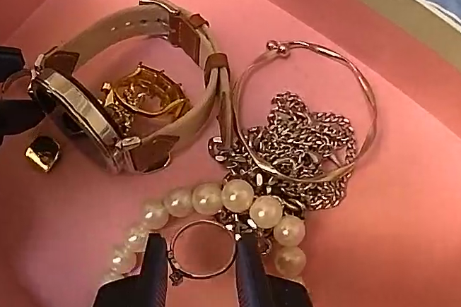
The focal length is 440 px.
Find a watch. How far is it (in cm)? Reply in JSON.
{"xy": [68, 103], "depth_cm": 12.3}
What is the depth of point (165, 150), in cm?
13.8
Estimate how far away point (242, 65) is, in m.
0.16
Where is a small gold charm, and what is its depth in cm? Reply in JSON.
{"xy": [44, 151], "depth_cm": 15.5}
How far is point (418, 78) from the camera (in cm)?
13.1
